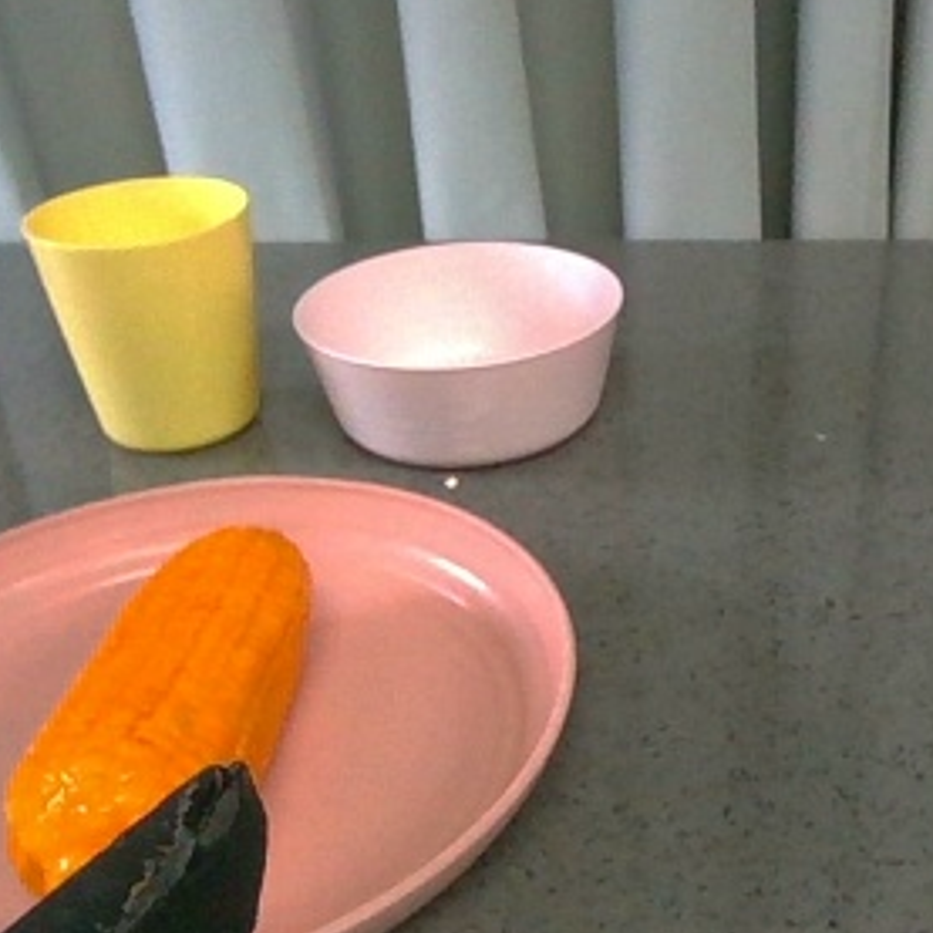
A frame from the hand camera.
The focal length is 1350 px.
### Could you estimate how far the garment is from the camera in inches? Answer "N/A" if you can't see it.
N/A

### Find the corn and give the pixel. Answer "N/A" if you can't see it.
(x=166, y=692)

### Give the pixel coordinates of a plate. Answer "N/A" if you can't see it.
(x=419, y=712)

